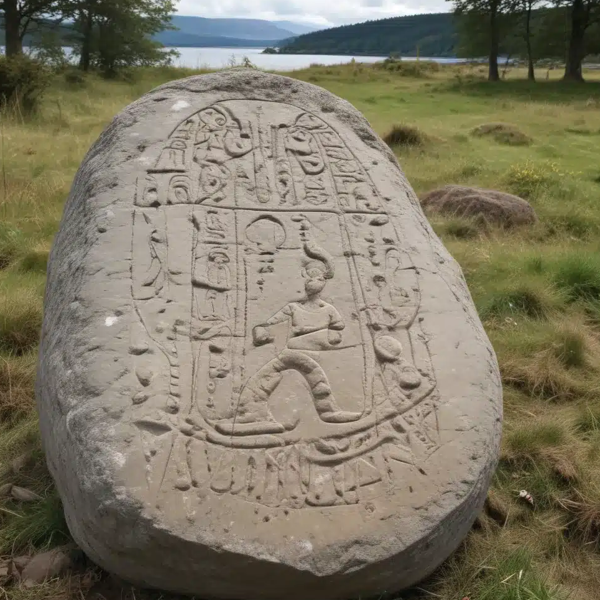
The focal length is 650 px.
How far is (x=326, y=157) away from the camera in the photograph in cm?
327

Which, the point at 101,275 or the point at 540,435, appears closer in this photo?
the point at 101,275

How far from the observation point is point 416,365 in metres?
2.41

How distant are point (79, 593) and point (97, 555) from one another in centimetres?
21

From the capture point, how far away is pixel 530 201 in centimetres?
689

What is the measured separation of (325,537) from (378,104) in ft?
41.3

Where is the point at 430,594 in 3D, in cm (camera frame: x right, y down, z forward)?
(43, 98, 218)

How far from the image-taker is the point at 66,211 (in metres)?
3.13

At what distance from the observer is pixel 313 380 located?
2.30 metres

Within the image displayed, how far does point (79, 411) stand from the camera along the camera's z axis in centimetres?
208

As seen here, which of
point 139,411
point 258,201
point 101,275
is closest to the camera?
point 139,411

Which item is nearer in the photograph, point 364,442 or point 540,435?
point 364,442

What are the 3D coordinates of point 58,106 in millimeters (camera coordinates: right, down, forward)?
(-3718, -2973, 9997)

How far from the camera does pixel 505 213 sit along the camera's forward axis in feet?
19.6

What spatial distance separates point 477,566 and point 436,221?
161 inches

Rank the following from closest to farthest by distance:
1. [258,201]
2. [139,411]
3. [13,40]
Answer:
[139,411], [258,201], [13,40]

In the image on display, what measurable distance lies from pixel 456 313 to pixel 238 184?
114 centimetres

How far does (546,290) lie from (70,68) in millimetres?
14504

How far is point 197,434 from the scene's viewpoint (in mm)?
2082

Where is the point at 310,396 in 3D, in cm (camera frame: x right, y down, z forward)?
(4, 33, 226)

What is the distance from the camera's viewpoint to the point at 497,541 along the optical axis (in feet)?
8.18

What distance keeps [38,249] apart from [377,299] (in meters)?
3.29

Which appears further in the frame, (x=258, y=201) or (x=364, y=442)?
(x=258, y=201)
